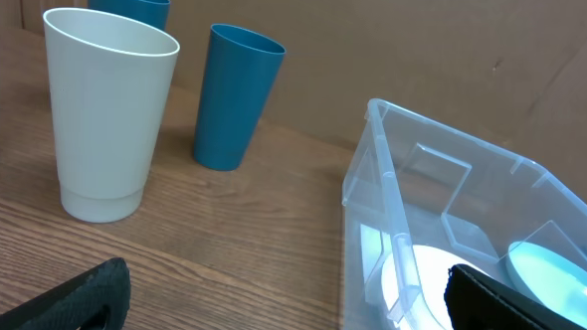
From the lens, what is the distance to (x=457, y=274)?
91 mm

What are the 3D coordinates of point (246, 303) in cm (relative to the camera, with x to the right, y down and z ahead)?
(-4.0, 11.7, 27.3)

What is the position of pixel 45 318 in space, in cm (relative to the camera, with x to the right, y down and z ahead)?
(-4.9, 3.0, 6.3)

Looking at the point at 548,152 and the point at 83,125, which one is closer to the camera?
the point at 83,125

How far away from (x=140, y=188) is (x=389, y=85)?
439 mm

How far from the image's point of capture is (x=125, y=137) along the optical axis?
244 mm

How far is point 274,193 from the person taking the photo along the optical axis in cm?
42.1

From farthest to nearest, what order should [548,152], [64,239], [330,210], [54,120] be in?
[548,152], [330,210], [64,239], [54,120]

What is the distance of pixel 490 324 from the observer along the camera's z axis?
7.6 cm

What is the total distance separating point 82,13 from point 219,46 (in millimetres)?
127

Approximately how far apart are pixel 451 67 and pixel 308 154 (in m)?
0.281

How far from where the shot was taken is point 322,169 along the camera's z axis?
522mm

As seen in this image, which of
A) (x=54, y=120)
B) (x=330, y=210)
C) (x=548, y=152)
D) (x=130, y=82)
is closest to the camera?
(x=130, y=82)

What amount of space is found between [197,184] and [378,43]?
0.371 m

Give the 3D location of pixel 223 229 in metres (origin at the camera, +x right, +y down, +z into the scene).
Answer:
(-0.073, 0.067, 0.336)

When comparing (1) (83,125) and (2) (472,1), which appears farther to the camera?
(2) (472,1)

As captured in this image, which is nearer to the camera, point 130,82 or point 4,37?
point 130,82

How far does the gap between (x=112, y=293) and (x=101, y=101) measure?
0.175 meters

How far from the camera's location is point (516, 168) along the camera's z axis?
0.471m

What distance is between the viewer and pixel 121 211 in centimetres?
29.5

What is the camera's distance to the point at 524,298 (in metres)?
0.071

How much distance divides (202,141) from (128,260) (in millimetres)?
176

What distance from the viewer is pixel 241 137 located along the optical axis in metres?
0.400
